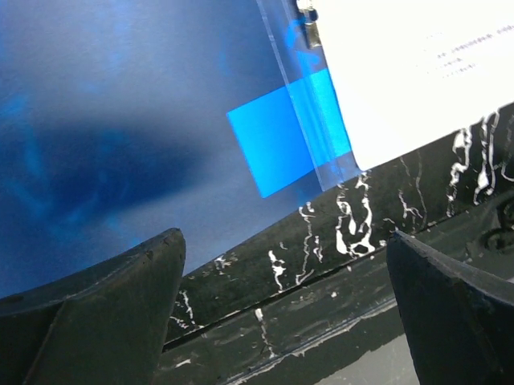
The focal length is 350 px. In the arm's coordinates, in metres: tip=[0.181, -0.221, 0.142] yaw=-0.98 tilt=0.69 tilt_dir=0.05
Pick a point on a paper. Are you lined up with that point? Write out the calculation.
Paper: pixel (432, 60)
Spot straight below the gripper: (220, 174)
Gap right in the image ≈ 0.188 m
Gap up in the image ≈ 0.086 m
Image right, in the arm's axes = (cos(yaw), sin(yaw)) = (cos(-0.98), sin(-0.98)) = (0.557, -0.830)
Image up, in the arm's axes = (-sin(yaw), cos(yaw)) = (0.830, 0.557)
Move = gap right * image right + gap up * image up = 0.188 * (0.557, -0.830) + 0.086 * (0.830, 0.557) = (0.176, -0.108) m
Goal = tip + move = (0.181, -0.221) + (0.176, -0.108) = (0.357, -0.329) m
Distance to move = sqrt(0.176^2 + (-0.108)^2) = 0.206 m
Lined up (within 0.02 m)? 0.206 >= 0.02, so no
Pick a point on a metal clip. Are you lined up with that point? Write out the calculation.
Metal clip: pixel (312, 35)
Spot straight below the gripper: (220, 174)
Gap right in the image ≈ 0.071 m
Gap up in the image ≈ 0.099 m
Image right, in the arm's axes = (cos(yaw), sin(yaw)) = (cos(-0.98), sin(-0.98)) = (0.557, -0.830)
Image up, in the arm's axes = (-sin(yaw), cos(yaw)) = (0.830, 0.557)
Move = gap right * image right + gap up * image up = 0.071 * (0.557, -0.830) + 0.099 * (0.830, 0.557) = (0.122, -0.004) m
Goal = tip + move = (0.181, -0.221) + (0.122, -0.004) = (0.303, -0.225) m
Distance to move = sqrt(0.122^2 + (-0.004)^2) = 0.122 m
Lined up (within 0.02 m)? 0.122 >= 0.02, so no
